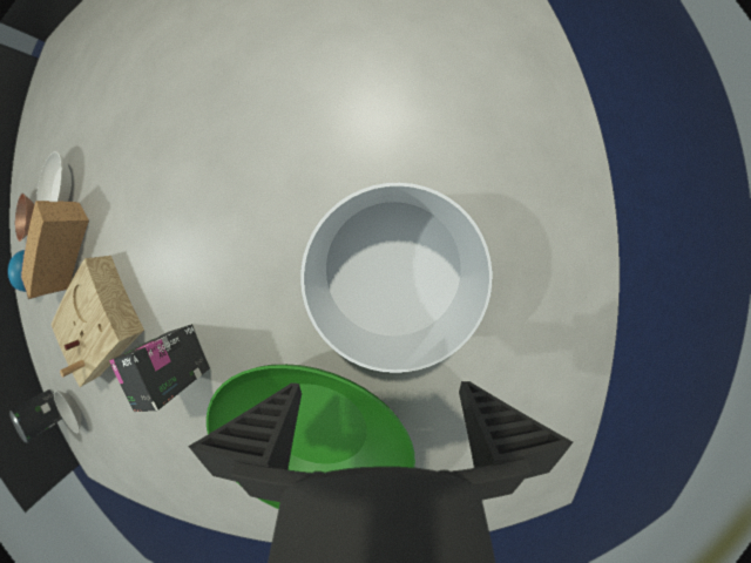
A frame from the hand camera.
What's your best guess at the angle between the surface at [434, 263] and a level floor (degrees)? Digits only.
0
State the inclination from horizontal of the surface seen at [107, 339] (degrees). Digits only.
0
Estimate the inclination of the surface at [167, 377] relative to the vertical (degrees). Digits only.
0
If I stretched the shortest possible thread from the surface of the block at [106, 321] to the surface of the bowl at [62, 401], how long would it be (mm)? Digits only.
134
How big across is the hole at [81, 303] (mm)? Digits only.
42
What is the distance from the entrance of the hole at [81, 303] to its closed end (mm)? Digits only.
4
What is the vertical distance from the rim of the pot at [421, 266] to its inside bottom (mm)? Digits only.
56
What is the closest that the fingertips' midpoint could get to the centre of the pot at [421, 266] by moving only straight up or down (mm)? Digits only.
43
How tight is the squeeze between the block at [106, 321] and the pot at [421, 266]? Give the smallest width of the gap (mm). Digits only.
213
